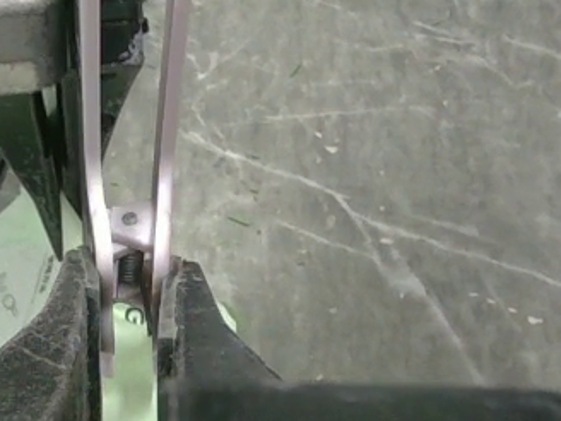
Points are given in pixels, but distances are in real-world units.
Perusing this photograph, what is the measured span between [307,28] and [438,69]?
91 mm

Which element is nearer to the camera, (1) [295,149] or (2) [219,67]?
(1) [295,149]

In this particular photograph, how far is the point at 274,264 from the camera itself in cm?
42.0

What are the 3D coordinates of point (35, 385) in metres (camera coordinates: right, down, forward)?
(-0.028, 0.020, 0.082)

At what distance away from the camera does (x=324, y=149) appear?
450mm

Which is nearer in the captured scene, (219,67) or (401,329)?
(401,329)

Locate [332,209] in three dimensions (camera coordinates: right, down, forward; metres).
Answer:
(0.028, -0.001, 0.431)

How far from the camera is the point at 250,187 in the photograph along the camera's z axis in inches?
17.53

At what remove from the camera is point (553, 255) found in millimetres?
402

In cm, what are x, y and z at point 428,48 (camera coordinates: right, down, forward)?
(9.0, -10.1, 47.4)

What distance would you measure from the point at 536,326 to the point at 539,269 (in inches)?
1.21

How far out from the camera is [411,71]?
0.467 m

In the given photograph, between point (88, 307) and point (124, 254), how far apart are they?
0.019 m

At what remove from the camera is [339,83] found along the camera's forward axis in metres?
0.471

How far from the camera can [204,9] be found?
0.518 m

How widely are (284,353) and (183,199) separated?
11.4 centimetres

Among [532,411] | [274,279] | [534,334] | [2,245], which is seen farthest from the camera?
[274,279]

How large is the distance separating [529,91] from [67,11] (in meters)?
0.370

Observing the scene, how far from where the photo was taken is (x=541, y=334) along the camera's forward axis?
1.259ft

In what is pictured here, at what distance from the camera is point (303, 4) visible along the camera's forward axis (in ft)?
1.660

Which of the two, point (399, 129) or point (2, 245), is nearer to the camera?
point (2, 245)

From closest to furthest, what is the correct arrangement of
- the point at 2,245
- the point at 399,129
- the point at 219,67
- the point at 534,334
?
the point at 2,245 → the point at 534,334 → the point at 399,129 → the point at 219,67

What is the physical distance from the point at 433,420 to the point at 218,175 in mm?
421
